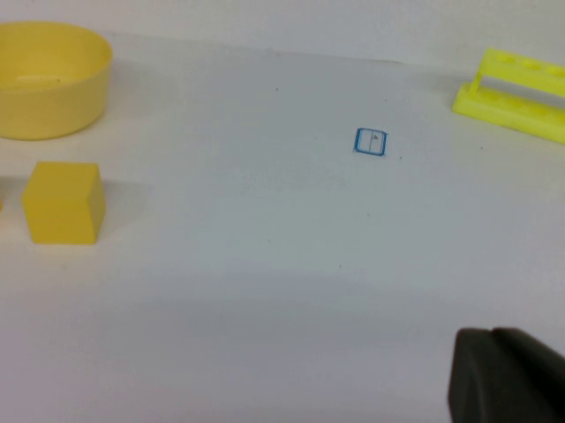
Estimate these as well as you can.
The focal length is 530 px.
Can you estimate how far the surface at (372, 35) is from the surface at (32, 156)? Reply in plain English.
=> Estimated: 354 millimeters.
Camera-wise, the surface at (372, 35) or the surface at (32, 156), which is closer? Reply in plain English.
=> The surface at (32, 156).
Looking at this photo, what's the depth of the surface at (311, 355)? Reply in plain English.
=> I'd estimate 289 millimeters.
